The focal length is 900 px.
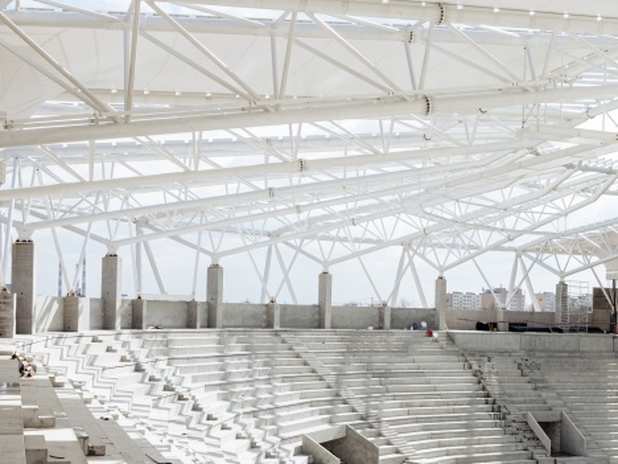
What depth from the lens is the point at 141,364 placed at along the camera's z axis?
86.2 feet

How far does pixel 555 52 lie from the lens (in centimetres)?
1986

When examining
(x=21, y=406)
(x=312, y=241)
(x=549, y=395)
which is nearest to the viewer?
(x=21, y=406)

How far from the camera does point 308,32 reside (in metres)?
18.1

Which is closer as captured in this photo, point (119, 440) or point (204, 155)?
point (119, 440)

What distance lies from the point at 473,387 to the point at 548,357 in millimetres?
6004

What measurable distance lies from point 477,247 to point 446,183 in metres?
19.1

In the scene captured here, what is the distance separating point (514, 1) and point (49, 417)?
1096 cm

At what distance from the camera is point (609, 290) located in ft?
163

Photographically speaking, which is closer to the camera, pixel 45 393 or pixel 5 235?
pixel 45 393

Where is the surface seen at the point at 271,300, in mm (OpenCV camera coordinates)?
(-1549, 2898, 37815)

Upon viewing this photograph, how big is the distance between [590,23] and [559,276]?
3564 cm

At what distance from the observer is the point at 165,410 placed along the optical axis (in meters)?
22.5

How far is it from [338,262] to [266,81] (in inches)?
1052

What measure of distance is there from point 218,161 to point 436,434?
40.5 ft

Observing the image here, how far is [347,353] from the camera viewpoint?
33.3 m

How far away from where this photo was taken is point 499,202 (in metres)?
39.7

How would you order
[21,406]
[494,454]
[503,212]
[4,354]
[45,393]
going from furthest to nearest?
1. [503,212]
2. [494,454]
3. [4,354]
4. [45,393]
5. [21,406]

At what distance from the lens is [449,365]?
3378 centimetres

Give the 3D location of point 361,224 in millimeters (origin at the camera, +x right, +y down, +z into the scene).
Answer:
(2722, -367, 46802)

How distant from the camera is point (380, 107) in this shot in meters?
18.2

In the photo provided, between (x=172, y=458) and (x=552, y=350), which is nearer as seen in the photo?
(x=172, y=458)

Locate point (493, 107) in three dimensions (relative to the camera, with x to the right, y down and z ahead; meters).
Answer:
(3.93, -2.61, 19.33)
